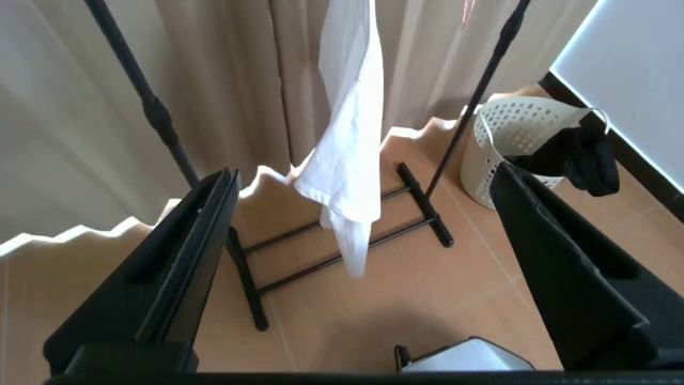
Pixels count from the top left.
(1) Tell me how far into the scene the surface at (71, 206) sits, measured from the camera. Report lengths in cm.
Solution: I'd say 117.9 cm.
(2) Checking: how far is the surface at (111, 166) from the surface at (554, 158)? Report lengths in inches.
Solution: Straight line: 58.4 in.
